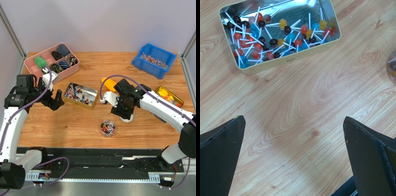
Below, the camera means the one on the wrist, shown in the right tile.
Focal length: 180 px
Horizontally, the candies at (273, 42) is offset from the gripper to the left.
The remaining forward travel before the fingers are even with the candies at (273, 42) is 21.9cm.
